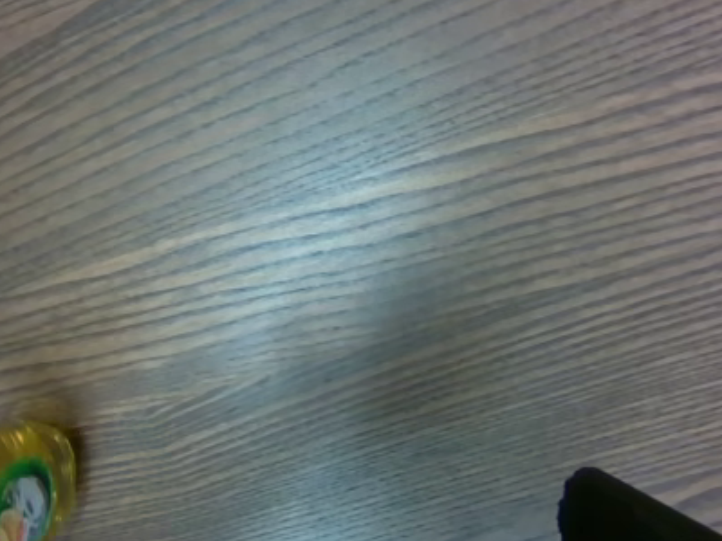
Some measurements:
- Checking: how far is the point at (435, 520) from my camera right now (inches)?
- About 10 inches.
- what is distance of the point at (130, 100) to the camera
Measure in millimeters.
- About 262 millimeters.
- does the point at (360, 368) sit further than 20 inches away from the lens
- No.
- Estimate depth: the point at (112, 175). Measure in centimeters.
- About 26 centimeters.
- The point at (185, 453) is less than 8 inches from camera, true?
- No.
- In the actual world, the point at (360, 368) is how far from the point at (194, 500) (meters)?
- About 0.10 meters.
